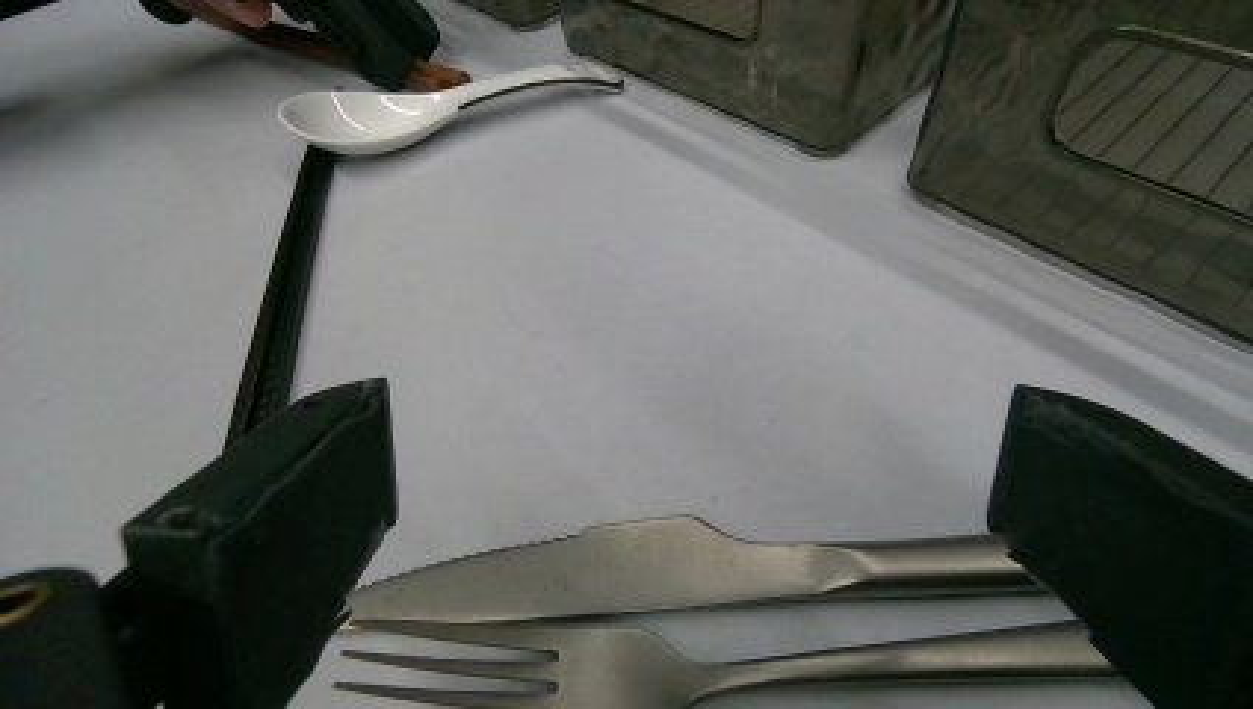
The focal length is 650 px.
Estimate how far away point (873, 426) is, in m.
0.155
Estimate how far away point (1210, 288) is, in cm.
15.6
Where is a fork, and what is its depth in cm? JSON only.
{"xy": [607, 669], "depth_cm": 12.6}
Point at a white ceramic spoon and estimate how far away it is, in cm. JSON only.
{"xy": [353, 122], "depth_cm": 25.4}
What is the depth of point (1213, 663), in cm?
6.0
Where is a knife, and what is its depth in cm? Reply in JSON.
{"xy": [651, 565], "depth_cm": 13.9}
